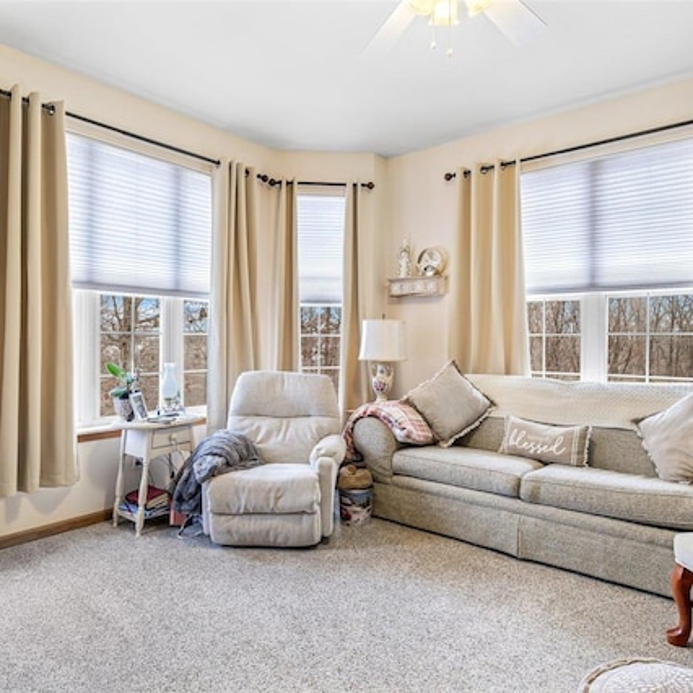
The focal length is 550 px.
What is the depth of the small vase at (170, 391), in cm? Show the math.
Edge pixels: (170, 362), (170, 414)
Physical size: about 34.9 cm
Size in pixels = 414 - 362 = 52 px
Distance from the camera = focal length * physical size / size in pixels = 550 * 34.9 / 52 = 369.1 cm
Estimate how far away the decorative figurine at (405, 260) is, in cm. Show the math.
Edge pixels: (405, 238), (405, 277)
Physical size: about 32.7 cm
Size in pixels = 277 - 238 = 39 px
Distance from the camera = focal length * physical size / size in pixels = 550 * 32.7 / 39 = 461.2 cm
